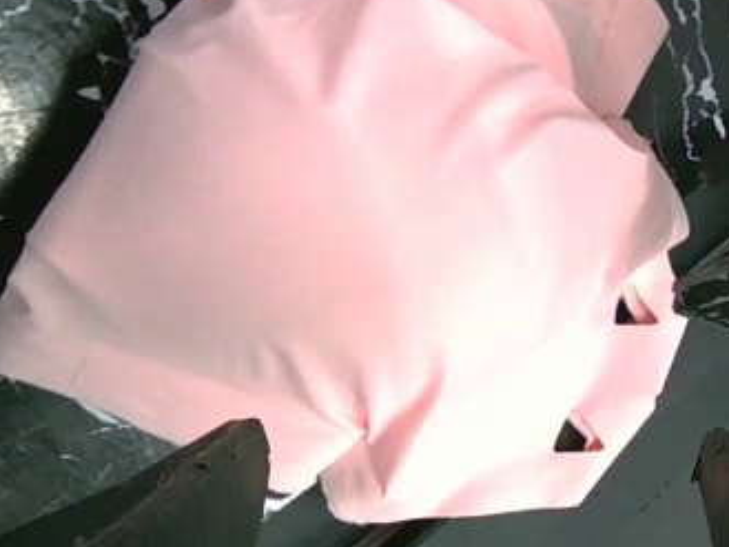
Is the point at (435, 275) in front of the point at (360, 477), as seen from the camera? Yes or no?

Yes.

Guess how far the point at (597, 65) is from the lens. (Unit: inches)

Its depth is about 10.4 in.

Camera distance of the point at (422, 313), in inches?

The point at (422, 313) sits about 8.1 in away.

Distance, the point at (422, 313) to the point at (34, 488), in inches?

The distance is about 4.2 in.

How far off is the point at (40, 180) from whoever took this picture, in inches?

Maybe 8.6 in.

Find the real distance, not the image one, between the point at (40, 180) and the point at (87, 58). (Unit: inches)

About 1.2 in, straight-line.

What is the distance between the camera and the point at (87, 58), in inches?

I'd say 8.6 in.

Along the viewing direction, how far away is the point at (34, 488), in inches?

8.9 in, roughly.

